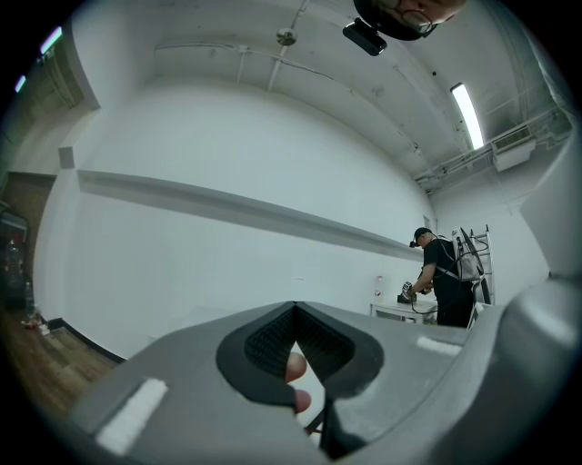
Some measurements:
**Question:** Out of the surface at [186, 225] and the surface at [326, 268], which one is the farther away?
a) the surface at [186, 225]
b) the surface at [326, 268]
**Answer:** b)

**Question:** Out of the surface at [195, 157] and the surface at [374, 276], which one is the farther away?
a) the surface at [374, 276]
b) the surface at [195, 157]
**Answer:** a)

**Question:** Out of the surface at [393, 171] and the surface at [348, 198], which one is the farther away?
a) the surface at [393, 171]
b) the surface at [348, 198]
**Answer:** a)

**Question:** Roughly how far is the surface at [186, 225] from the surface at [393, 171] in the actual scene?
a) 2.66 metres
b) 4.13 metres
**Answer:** a)

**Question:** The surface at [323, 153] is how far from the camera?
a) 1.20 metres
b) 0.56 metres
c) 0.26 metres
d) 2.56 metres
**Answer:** a)

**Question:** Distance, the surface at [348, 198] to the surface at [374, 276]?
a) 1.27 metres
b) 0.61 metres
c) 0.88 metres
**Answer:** c)

